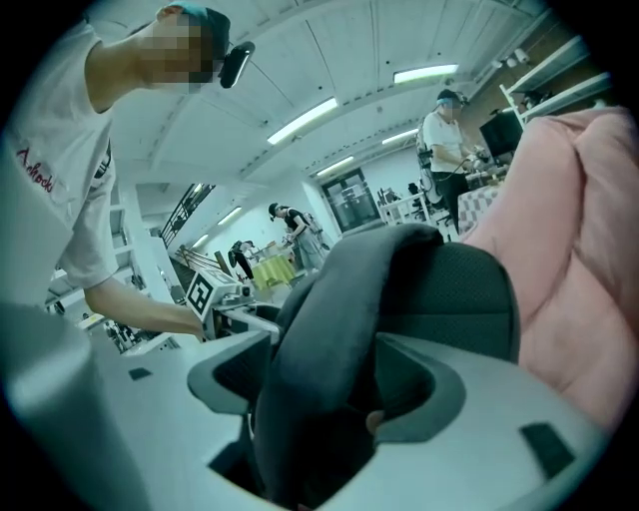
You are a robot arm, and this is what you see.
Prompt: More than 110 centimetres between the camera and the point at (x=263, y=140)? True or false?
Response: true

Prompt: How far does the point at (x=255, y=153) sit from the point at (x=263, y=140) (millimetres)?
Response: Roughly 388 millimetres in a straight line.

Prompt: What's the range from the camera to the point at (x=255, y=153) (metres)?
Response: It's 2.653 metres away.

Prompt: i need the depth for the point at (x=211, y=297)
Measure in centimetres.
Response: The point at (x=211, y=297) sits about 20.0 centimetres away.

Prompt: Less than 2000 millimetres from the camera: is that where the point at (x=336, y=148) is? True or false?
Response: false

